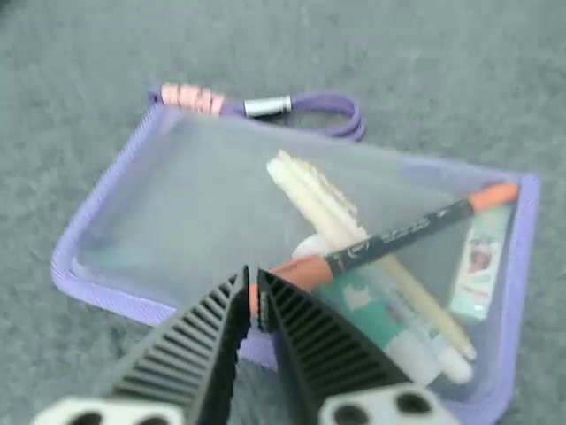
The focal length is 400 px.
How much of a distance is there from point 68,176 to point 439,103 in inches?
9.69

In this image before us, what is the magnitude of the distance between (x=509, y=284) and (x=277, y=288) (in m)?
0.119

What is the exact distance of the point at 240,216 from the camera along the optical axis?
0.228 metres

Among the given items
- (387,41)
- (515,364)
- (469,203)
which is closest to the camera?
(515,364)

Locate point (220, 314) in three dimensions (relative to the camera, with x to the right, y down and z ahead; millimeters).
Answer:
(-16, 27, 107)

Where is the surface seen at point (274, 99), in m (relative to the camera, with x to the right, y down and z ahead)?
(-0.005, -0.079, 0.278)

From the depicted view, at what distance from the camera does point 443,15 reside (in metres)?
0.328

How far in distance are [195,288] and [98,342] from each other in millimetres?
51

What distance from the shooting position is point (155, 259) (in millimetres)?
215

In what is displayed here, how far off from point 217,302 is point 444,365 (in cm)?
12.0

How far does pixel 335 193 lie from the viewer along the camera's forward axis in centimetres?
23.4

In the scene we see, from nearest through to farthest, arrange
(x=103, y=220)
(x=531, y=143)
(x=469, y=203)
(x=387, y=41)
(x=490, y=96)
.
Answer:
(x=469, y=203), (x=103, y=220), (x=531, y=143), (x=490, y=96), (x=387, y=41)

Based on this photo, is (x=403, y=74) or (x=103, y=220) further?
(x=403, y=74)

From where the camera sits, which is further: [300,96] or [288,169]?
[300,96]

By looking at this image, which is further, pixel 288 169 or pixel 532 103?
pixel 532 103

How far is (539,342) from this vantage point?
0.188 metres

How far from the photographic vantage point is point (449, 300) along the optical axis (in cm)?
19.7

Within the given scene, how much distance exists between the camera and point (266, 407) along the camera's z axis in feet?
0.578

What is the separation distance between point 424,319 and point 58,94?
281mm

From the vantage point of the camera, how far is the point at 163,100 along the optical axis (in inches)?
10.92

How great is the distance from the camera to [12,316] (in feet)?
0.657

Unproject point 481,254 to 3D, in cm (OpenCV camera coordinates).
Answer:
(10.0, 2.1, 20.0)

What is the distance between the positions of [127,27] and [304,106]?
6.73 inches
